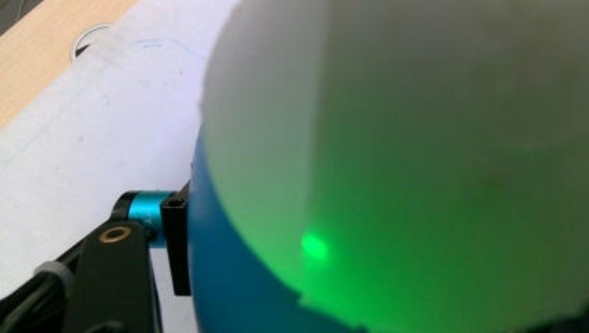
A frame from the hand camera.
1. Along the viewing direction, how far away is the spot at pixel <115, 120> in centimeters? Just the number.
22.4
2. Could you estimate how far the spot at pixel <49, 110> is from the camera in centimeters? Just the number.
22.5
3. Compare the depth of the spot at pixel <21, 64> and the spot at pixel <104, 172>. Which is farther?
spot at pixel <21, 64>
4. The spot at pixel <146, 27> closer than 40 cm to the lens? Yes or no?
yes
5. How far does the spot at pixel <61, 78> lie from the point of view of this shot in centimeters? Just the number.
23.3
6. Between the spot at pixel <49, 110> and the spot at pixel <192, 82>, what's the distance in centimeters? Just the number.
10.8
7. depth of the spot at pixel <192, 82>
I need it in centimeters. Just the number.
23.4
